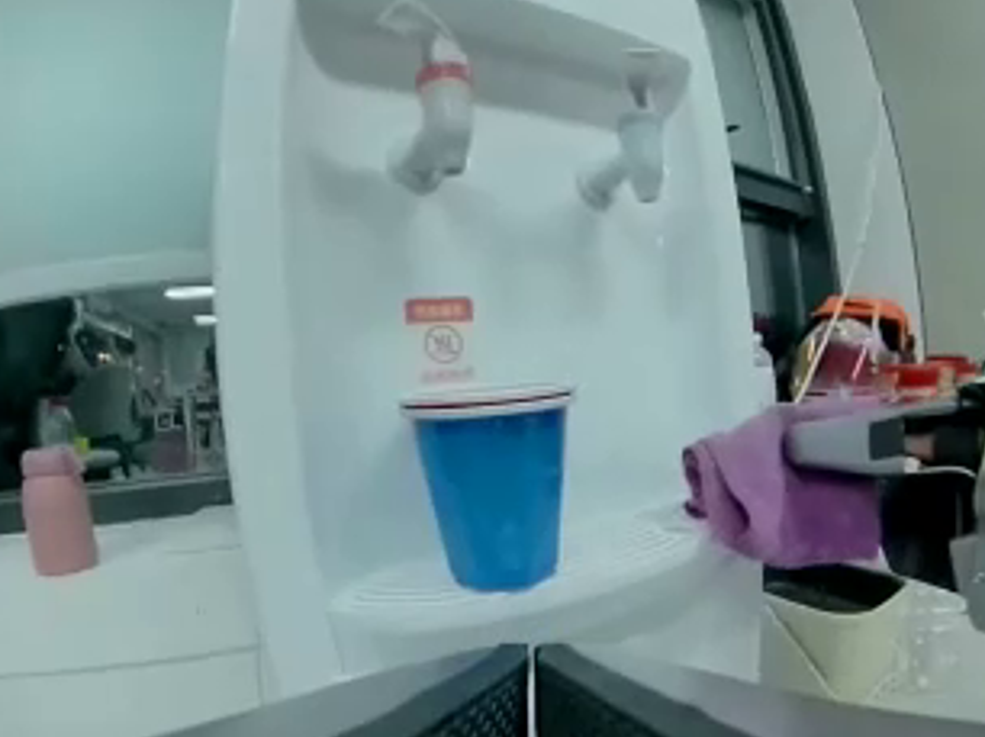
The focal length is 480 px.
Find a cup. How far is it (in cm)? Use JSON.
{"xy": [490, 494], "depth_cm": 17.9}
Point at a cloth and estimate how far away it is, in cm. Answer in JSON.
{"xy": [777, 487], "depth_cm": 25.7}
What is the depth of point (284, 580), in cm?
17.3
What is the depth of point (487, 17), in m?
0.216
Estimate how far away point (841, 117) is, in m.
1.190
